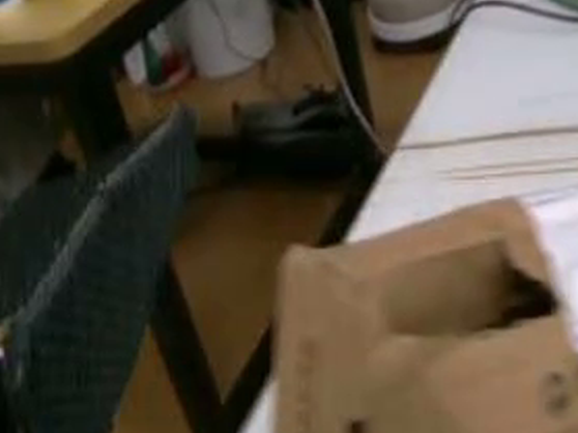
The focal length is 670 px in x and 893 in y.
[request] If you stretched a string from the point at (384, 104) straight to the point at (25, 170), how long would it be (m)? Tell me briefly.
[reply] Roughly 1.06 metres in a straight line.
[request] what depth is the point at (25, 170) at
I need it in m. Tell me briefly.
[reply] The point at (25, 170) sits about 1.80 metres away.
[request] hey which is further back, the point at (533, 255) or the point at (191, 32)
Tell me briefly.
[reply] The farther one is the point at (191, 32).
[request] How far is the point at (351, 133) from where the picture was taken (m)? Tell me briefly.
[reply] Somewhere near 1.83 metres.
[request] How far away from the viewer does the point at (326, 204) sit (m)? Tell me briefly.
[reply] 1.95 metres, roughly.
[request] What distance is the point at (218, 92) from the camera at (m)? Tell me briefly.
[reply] Maybe 2.67 metres.
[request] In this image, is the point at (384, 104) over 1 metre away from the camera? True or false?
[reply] true
